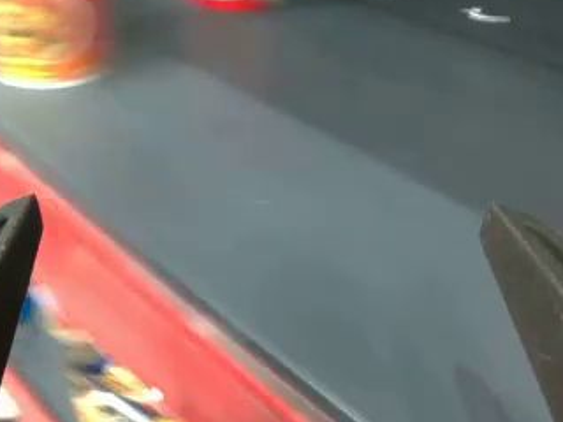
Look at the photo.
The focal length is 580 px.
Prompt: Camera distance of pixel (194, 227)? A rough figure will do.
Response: In this image, the depth of pixel (194, 227) is roughly 0.23 metres.

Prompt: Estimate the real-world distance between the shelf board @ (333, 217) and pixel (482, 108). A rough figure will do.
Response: The estimated distance from pixel (482, 108) to the shelf board @ (333, 217) is 0.13 metres.

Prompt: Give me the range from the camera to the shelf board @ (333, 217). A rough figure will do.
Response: In this image, the depth of the shelf board @ (333, 217) is roughly 0.25 metres.

